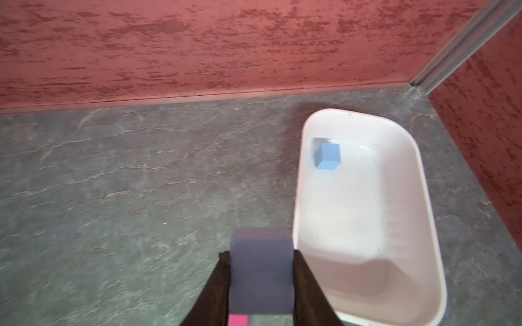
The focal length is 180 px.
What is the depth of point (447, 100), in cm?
39.1
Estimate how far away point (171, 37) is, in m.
0.273
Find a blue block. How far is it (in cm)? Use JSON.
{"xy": [327, 156], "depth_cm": 28.7}
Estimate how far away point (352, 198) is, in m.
0.293
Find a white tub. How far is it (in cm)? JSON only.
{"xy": [365, 233], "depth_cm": 27.3}
